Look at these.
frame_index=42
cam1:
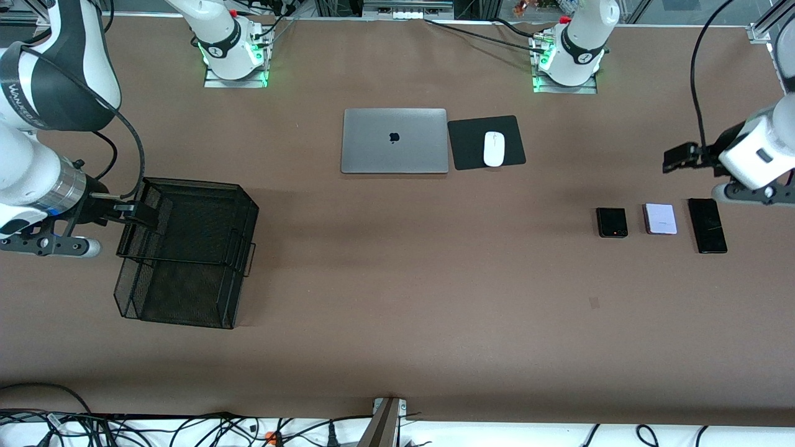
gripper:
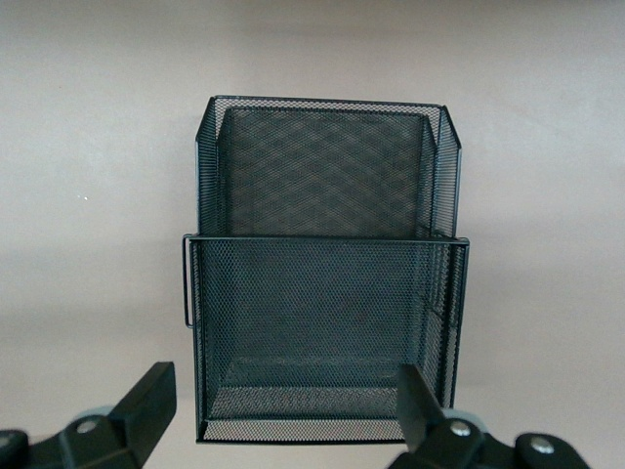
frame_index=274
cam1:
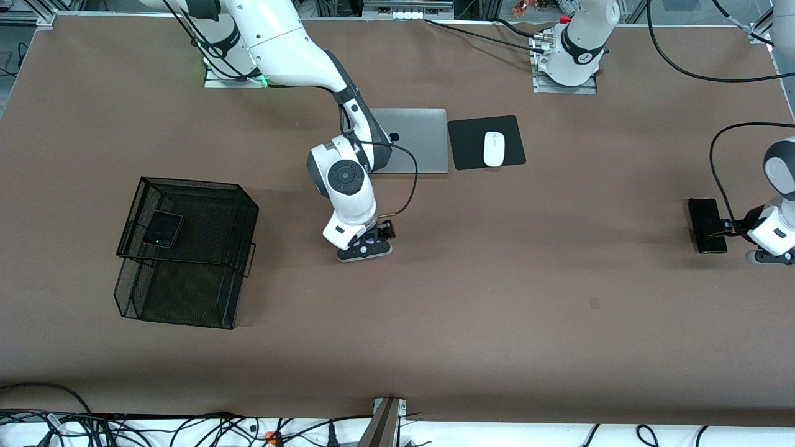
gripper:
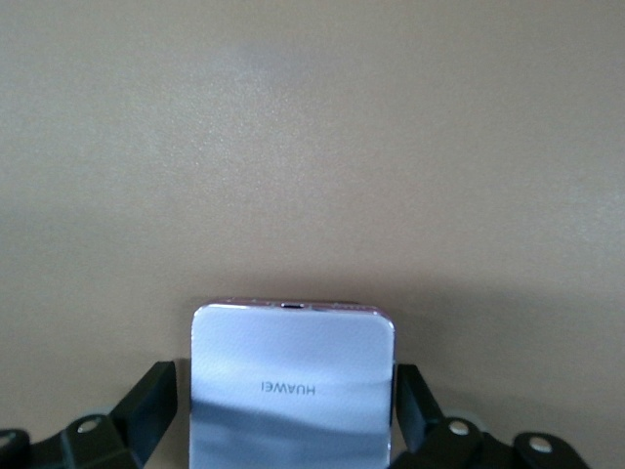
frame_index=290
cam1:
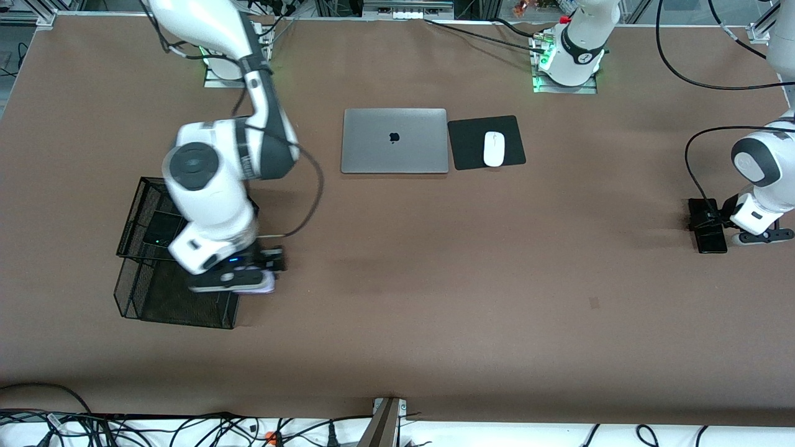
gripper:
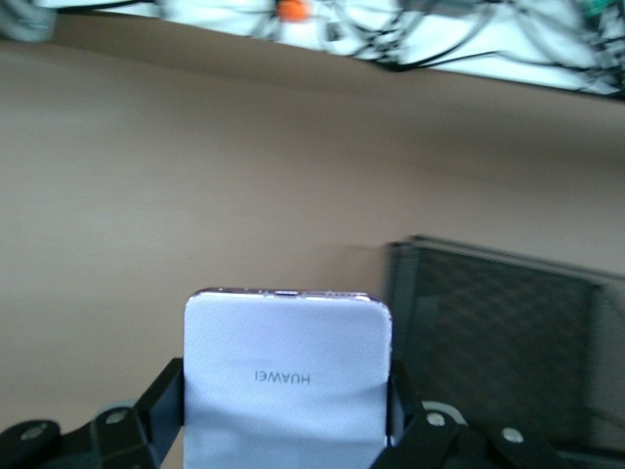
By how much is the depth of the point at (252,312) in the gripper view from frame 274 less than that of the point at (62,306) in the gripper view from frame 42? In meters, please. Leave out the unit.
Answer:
0.353
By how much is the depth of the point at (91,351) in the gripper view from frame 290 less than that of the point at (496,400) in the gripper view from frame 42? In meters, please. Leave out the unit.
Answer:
0.173
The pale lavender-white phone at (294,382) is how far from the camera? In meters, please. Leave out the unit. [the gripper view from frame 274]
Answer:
0.131
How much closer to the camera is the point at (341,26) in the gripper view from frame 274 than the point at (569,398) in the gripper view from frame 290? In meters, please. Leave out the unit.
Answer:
0.248
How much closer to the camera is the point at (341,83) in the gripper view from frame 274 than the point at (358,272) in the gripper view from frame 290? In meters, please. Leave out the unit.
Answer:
0.237
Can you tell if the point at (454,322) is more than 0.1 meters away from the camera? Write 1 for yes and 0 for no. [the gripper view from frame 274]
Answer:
1
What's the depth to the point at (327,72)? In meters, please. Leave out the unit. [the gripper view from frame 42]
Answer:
0.452
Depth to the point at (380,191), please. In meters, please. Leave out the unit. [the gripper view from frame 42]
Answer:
0.476
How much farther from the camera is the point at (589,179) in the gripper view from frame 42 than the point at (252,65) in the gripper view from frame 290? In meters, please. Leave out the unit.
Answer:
0.081
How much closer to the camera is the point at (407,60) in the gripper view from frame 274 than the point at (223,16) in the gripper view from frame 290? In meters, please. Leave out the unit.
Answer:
0.254
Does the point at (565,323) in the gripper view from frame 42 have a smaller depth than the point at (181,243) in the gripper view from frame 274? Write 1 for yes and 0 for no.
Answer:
0
